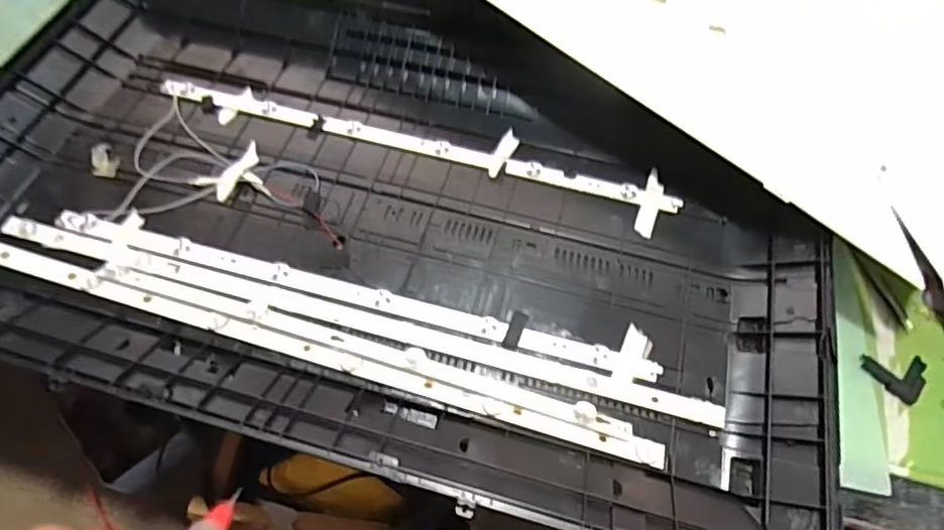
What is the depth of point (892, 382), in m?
0.463
